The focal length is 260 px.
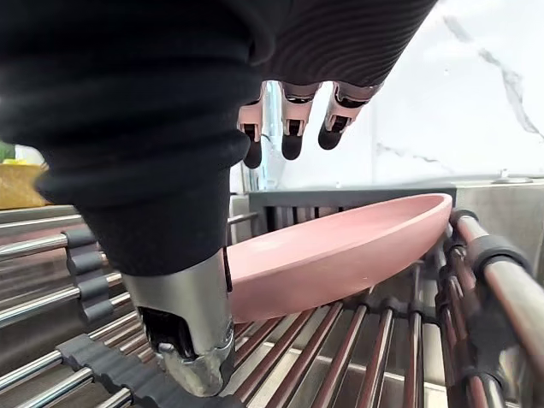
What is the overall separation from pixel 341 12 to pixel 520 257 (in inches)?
4.30

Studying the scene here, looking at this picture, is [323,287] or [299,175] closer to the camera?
[323,287]

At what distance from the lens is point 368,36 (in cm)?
7.2

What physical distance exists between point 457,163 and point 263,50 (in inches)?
15.53

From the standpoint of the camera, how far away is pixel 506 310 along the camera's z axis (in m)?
0.076

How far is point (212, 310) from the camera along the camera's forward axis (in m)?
0.066

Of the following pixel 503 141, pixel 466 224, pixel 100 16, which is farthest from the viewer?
pixel 503 141

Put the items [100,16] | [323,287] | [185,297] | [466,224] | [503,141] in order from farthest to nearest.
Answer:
1. [503,141]
2. [466,224]
3. [323,287]
4. [185,297]
5. [100,16]

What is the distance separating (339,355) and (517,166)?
0.343 m

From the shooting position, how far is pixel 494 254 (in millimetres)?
96

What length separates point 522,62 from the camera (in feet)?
1.072

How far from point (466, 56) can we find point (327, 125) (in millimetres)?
329

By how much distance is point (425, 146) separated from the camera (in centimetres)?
37.7

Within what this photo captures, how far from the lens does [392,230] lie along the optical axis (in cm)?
10.7

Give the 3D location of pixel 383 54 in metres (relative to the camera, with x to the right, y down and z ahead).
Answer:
(0.034, -0.046, 0.081)

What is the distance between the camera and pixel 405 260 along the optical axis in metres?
0.116

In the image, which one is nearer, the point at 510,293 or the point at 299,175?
the point at 510,293

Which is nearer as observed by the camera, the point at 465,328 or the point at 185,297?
the point at 185,297

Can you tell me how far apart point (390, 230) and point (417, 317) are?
15.4cm

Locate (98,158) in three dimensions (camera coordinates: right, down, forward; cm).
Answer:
(-2.9, -0.7, 4.2)

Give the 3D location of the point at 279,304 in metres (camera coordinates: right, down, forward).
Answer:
(0.003, 0.044, 0.111)

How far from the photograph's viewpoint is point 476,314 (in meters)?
0.106

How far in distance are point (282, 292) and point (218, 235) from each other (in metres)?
0.059
